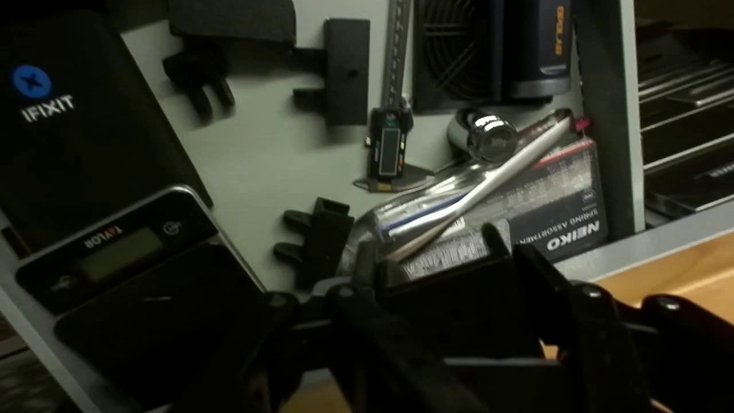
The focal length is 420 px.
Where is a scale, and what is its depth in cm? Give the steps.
Location: (146, 283)
Opposite edges: (72, 348), (226, 236)
Span in pixels = sqrt((226 - 72)^2 + (348 - 236)^2) = 190 px
Real span ≈ 16.1 cm
Distance = focal length * real span / span in pixels = 420 * 16.1 / 190 = 35.6 cm
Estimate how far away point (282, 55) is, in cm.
33.9
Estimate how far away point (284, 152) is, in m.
0.37
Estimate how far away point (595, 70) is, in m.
0.37
